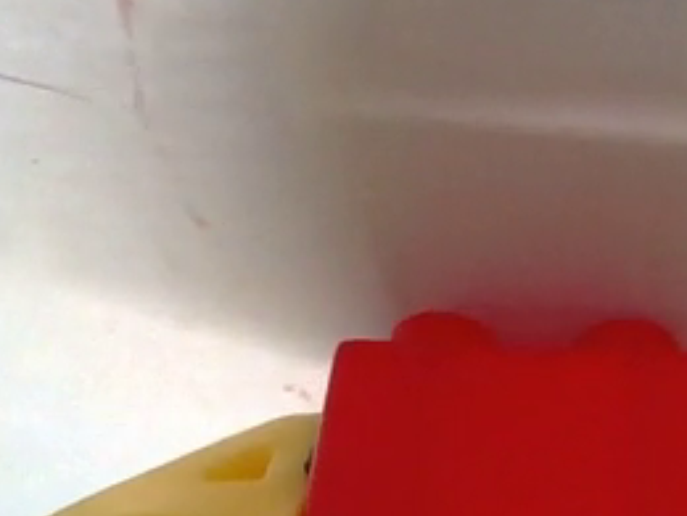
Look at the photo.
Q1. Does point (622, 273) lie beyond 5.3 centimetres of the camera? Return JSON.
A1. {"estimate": true}

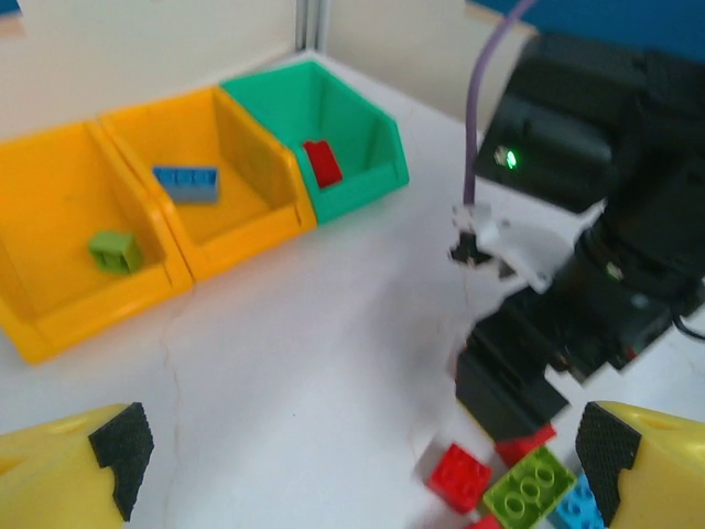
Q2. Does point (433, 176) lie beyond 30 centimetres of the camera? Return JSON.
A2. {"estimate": true}

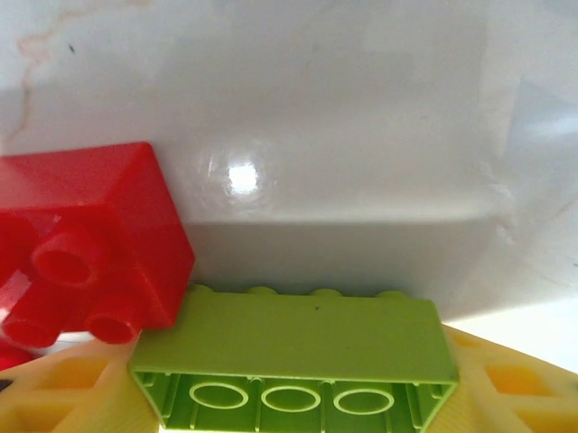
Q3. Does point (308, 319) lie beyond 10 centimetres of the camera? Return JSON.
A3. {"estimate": false}

